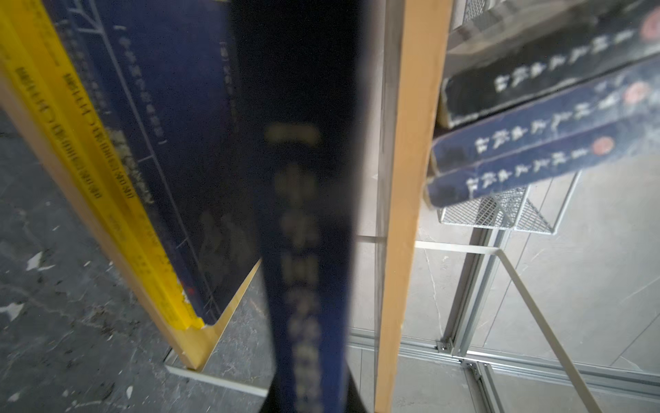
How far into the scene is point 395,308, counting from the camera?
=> 11.5cm
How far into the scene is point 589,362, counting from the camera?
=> 53.2cm
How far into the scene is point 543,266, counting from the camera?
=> 44.9cm
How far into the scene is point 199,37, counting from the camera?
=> 13.0cm
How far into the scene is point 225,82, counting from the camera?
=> 15.0cm
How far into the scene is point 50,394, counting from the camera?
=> 14.4cm
